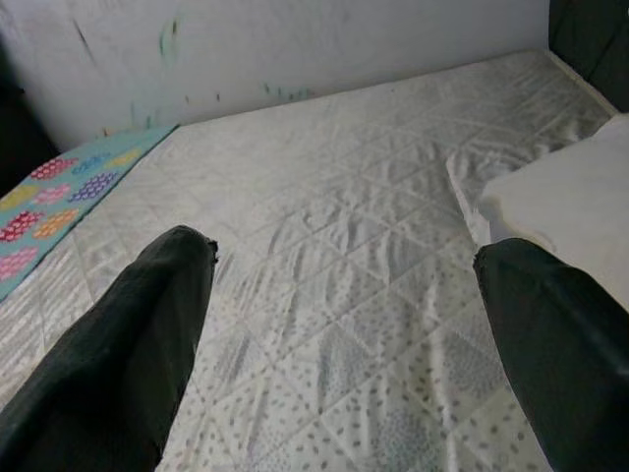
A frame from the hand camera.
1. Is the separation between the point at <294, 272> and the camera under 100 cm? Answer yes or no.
yes
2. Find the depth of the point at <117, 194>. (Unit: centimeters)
111.2
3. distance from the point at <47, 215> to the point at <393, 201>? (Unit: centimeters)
98.1
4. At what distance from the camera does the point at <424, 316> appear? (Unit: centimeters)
51.2
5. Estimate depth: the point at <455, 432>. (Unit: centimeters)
39.5
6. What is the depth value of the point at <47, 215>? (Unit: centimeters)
112.3
